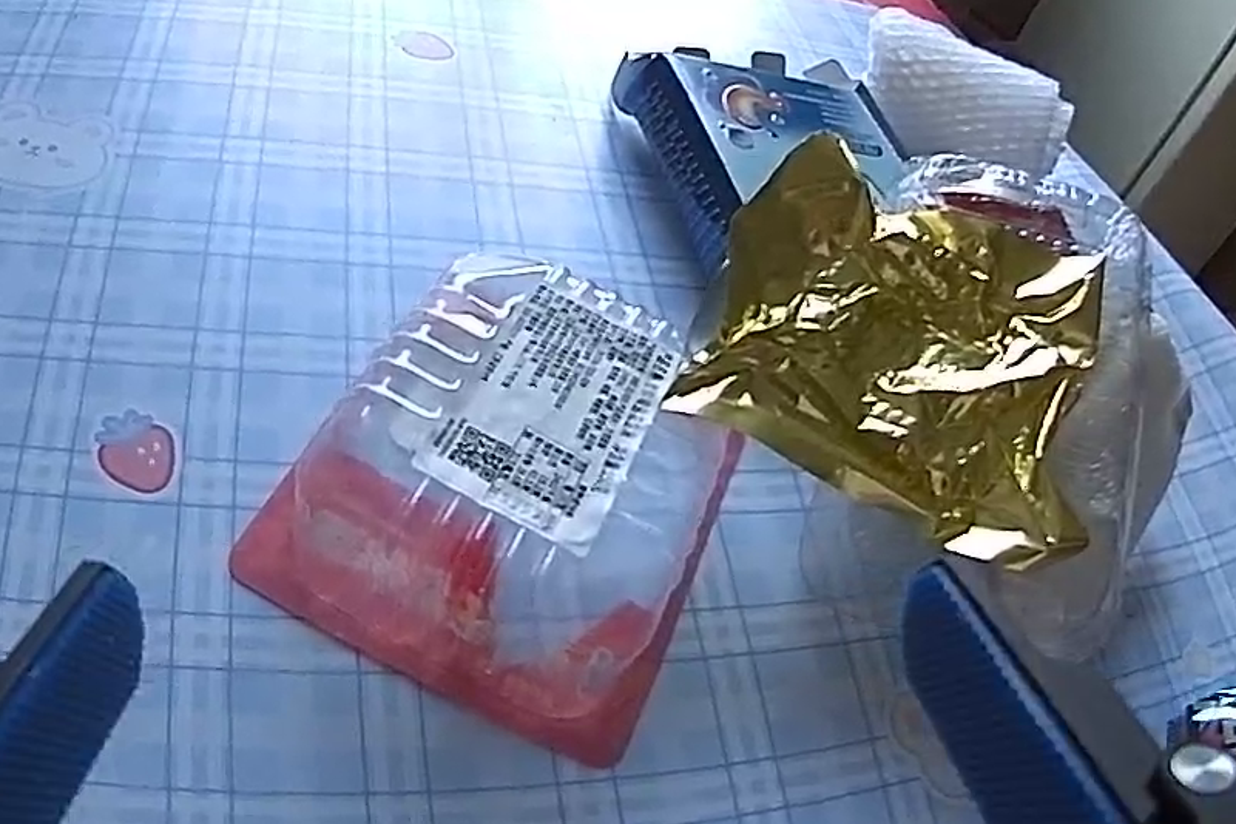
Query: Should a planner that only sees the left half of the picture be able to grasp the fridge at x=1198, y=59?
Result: no
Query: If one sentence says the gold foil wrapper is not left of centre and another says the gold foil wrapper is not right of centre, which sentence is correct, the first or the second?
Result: the first
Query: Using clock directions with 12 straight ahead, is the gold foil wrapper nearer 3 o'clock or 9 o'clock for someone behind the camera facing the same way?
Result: 3 o'clock
